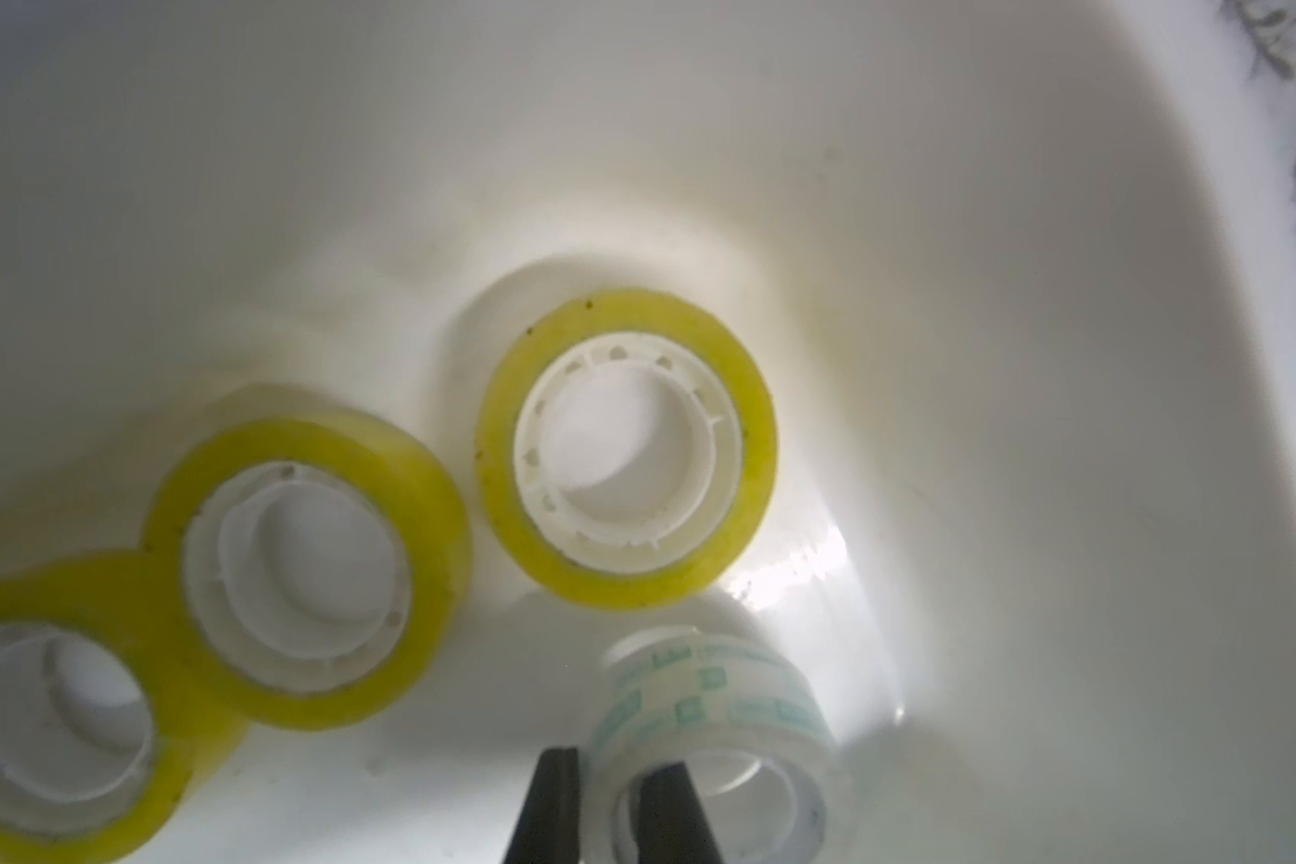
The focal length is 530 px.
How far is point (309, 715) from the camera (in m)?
0.090
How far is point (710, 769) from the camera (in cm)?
10.2
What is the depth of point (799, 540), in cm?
10.5
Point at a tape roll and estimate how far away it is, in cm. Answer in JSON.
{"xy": [306, 525], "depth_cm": 9.8}
